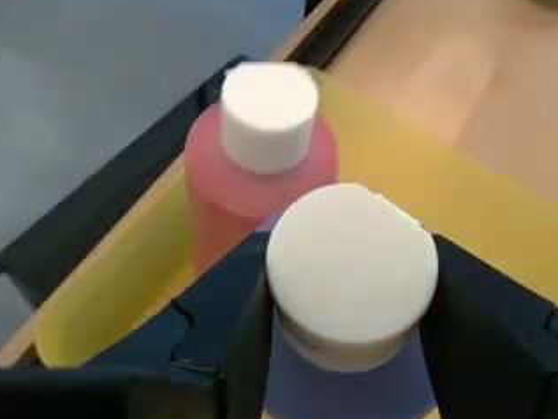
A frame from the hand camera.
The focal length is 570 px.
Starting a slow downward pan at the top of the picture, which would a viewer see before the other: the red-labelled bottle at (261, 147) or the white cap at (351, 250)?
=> the red-labelled bottle
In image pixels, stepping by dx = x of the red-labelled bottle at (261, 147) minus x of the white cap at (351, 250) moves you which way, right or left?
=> left
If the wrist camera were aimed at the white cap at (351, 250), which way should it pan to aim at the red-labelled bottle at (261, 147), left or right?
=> left
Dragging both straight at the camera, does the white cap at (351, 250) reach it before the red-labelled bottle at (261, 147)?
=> yes
